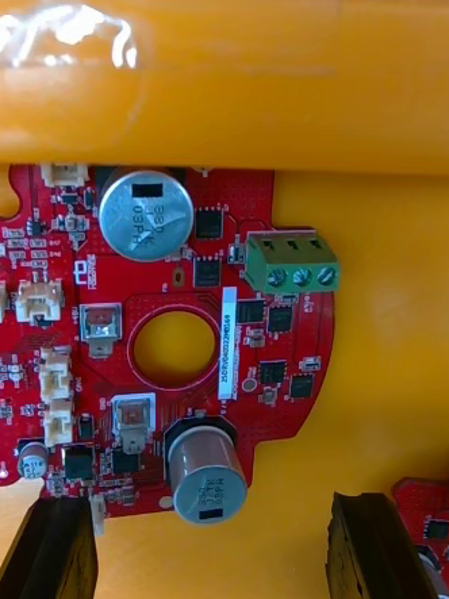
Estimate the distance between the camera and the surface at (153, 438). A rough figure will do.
127 millimeters.
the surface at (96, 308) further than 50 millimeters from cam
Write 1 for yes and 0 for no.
1
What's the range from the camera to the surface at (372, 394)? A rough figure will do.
134 millimeters.
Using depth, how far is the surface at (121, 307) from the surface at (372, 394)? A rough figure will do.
66 millimeters.
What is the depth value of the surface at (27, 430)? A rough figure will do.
120 millimeters.
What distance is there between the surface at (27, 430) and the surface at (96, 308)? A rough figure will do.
34 millimeters.
